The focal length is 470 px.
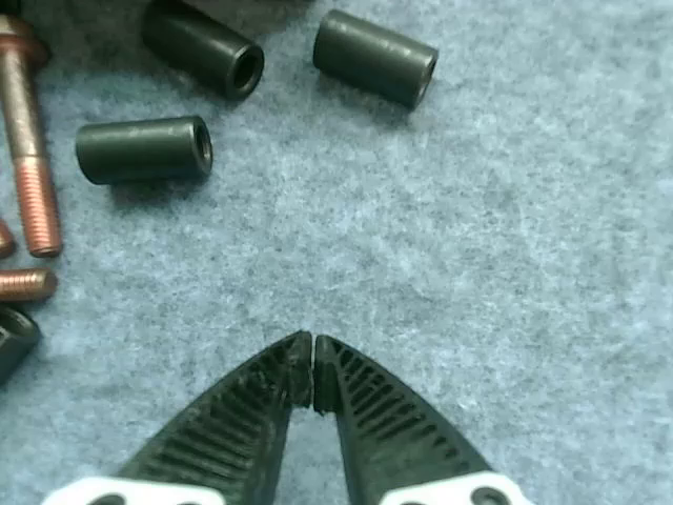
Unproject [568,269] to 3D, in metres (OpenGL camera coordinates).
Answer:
(0.064, -0.005, -0.138)

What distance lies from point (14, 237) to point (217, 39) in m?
0.087

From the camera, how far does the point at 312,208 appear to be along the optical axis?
0.144 metres

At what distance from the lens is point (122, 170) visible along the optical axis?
13.7 cm

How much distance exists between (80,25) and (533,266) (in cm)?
16.5

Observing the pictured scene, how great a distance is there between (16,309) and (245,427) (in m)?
0.096

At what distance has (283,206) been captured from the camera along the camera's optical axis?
0.145 m

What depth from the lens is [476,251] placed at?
14.0 cm

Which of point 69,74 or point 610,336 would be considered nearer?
point 610,336

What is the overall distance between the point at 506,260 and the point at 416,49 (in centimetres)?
6.6

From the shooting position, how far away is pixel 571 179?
14.3 centimetres

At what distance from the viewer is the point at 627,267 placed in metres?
0.138

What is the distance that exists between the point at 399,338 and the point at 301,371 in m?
0.038

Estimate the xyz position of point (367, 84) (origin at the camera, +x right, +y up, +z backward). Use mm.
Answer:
(6, 51, -143)

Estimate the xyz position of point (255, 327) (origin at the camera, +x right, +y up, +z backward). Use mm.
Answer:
(-27, -22, -139)

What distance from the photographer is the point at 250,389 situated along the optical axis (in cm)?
10.2

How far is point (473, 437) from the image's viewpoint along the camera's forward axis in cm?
13.2

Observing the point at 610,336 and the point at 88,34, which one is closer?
the point at 610,336

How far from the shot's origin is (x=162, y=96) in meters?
0.153

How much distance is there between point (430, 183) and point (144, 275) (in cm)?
9.1
